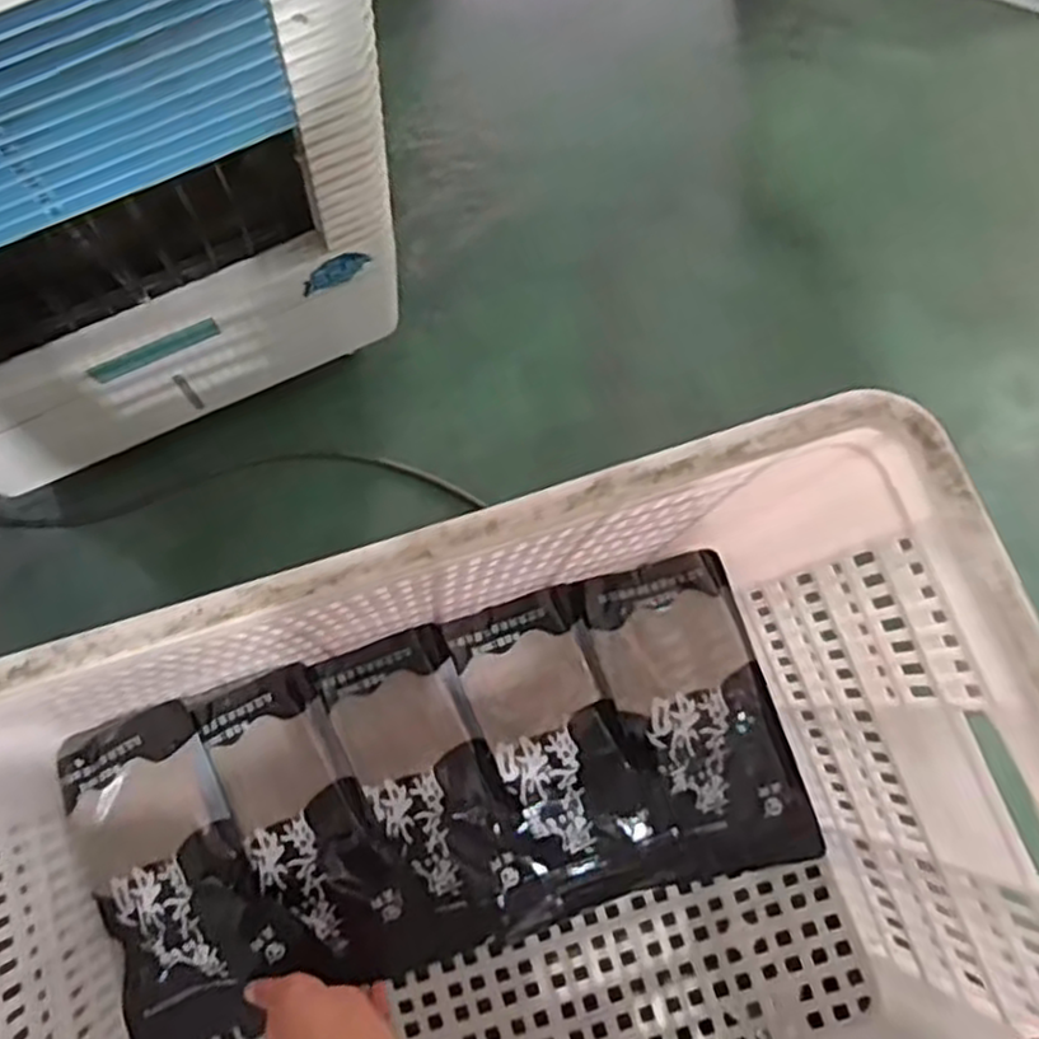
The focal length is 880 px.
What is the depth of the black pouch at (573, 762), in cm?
71.0
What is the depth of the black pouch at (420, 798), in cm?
70.2
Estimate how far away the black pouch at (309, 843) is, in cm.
68.9
